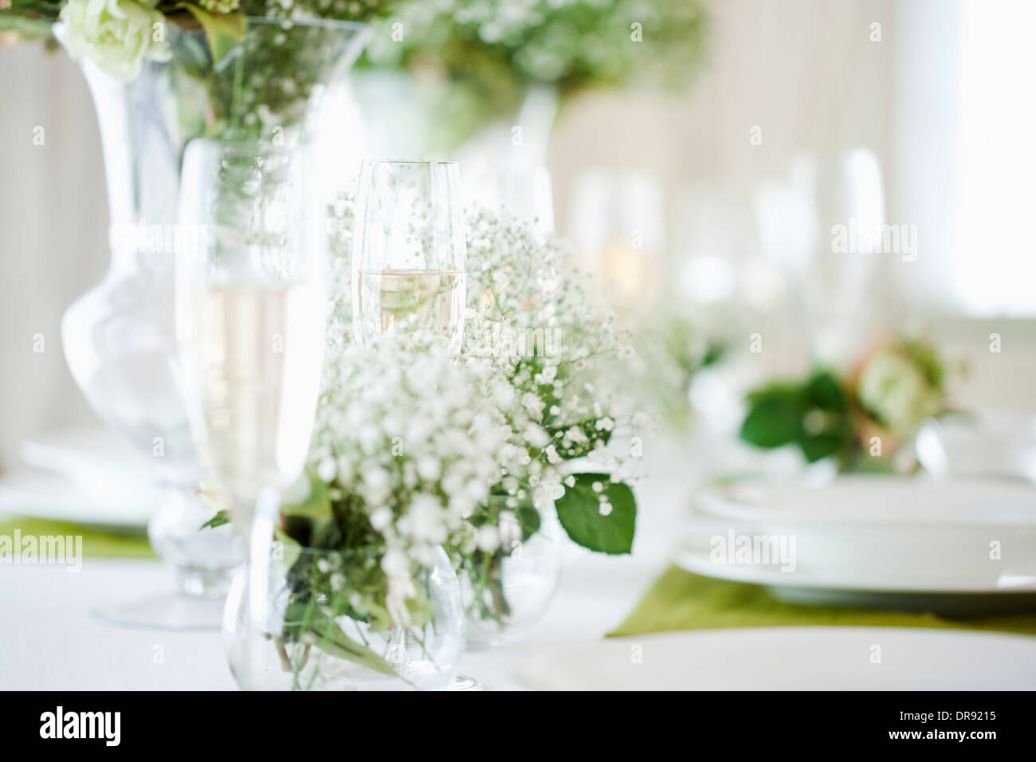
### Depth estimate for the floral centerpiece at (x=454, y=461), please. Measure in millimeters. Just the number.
773

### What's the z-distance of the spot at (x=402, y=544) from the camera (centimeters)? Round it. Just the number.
78

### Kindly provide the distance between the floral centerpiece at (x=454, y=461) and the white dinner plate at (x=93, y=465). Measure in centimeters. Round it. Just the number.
50

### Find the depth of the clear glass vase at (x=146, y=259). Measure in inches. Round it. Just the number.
40

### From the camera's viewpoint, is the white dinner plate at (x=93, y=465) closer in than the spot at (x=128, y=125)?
No.

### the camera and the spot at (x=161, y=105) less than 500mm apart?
No.

